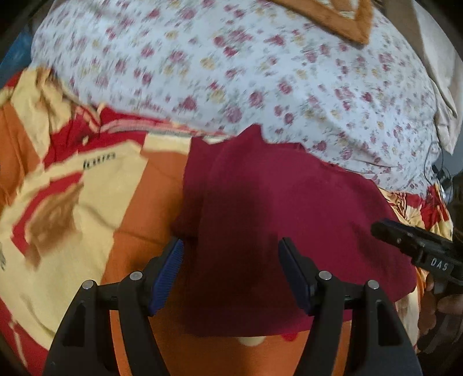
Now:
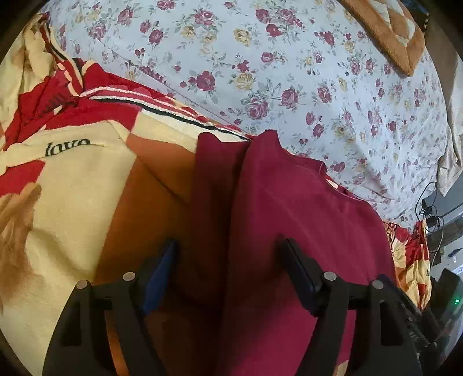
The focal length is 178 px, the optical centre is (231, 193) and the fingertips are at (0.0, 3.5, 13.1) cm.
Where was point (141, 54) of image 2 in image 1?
[140, 93]
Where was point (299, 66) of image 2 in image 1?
[257, 72]
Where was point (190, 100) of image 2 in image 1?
[182, 120]
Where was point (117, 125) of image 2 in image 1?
[132, 145]
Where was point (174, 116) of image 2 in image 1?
[172, 133]
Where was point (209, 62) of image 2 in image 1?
[188, 89]
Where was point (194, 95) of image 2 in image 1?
[184, 115]
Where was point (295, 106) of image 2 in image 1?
[262, 105]
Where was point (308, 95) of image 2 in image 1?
[271, 92]
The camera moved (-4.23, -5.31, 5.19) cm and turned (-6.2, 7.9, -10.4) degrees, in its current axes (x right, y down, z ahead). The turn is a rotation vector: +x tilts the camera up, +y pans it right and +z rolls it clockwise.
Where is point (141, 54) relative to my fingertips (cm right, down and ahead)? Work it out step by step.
In image 1: (140, 93)
Lens distortion: too large to triangulate
Estimated depth ≈ 15.1 cm
Right of the camera ≈ -11.3 cm
Down from the camera ≈ -17.6 cm
From the fingertips = (right, down, depth) − fingertips = (-11.3, -17.6, 15.1) − (0.0, 3.5, 13.1) = (-11.3, -21.1, 2.0) cm
Between the fingers? no
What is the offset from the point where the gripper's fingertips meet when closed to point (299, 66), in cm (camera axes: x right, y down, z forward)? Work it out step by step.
In image 1: (257, 72)
Lens distortion: too large to triangulate
Estimated depth ≈ 18.6 cm
Right of the camera ≈ 9.4 cm
Down from the camera ≈ -17.6 cm
From the fingertips = (right, down, depth) − fingertips = (9.4, -17.6, 18.6) − (0.0, 3.5, 13.1) = (9.4, -21.1, 5.5) cm
Between the fingers? no
